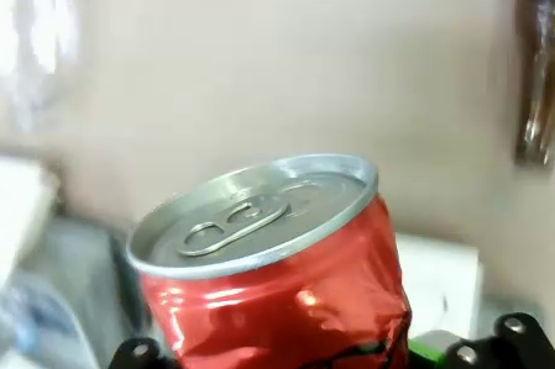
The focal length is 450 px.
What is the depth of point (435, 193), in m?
0.299
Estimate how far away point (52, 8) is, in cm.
28.8
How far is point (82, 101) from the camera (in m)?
0.322
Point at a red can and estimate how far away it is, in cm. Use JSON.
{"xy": [268, 267], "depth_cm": 9.1}
